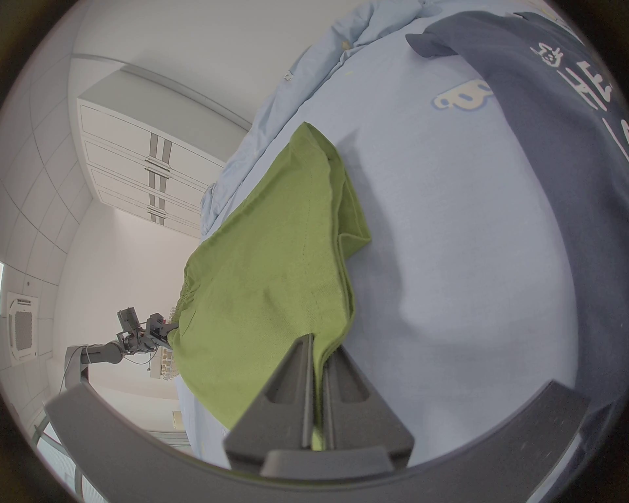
The depth of point (253, 310) is 14 cm.
The z-distance from the camera to point (433, 273) is 7 cm.
Seen from the camera, point (181, 256) lies at a depth of 218 cm.
From the viewpoint of this photo, point (254, 152) is 44 cm away.
